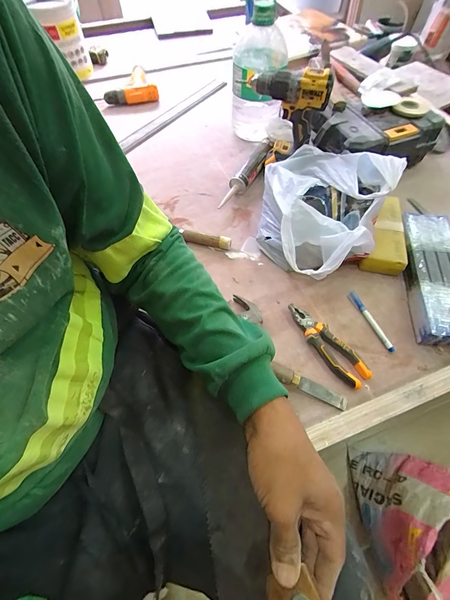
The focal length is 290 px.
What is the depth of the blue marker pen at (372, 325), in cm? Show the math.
Edge pixels: (349, 292), (393, 351)
Real span across the view: about 15.2 cm
Span in pixels = sqrt((393 - 349)^2 + (351 - 292)^2) = 74 px
Distance from the camera = focal length * real span / span in pixels = 290 * 15.2 / 74 = 59.6 cm
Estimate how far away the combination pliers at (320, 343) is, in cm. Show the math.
Edge pixels: (288, 305), (361, 383)
Real span across the view: about 20.7 cm
Span in pixels = sqrt((361 - 288)^2 + (383 - 305)^2) = 107 px
Distance from the camera = focal length * real span / span in pixels = 290 * 20.7 / 107 = 56.1 cm
